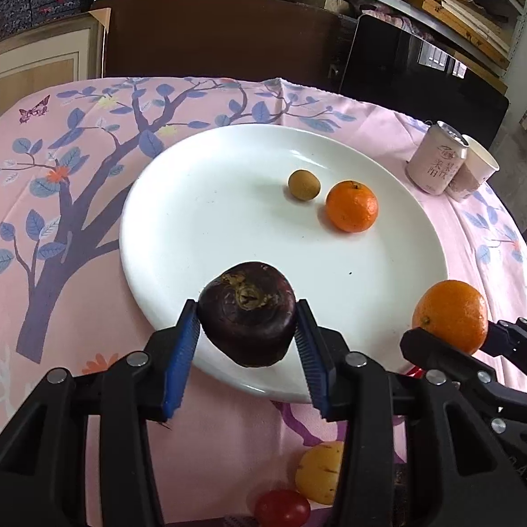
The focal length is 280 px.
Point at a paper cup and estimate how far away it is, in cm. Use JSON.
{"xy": [462, 183], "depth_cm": 29.6}
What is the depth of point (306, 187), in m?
0.23
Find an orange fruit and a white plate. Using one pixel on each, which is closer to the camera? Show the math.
Orange fruit: pixel (352, 206), depth ≈ 20.4 cm
White plate: pixel (210, 206), depth ≈ 22.4 cm
Comparison: 20.4 < 22.4
Closer: orange fruit
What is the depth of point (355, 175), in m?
0.26
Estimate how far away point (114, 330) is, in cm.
15.4
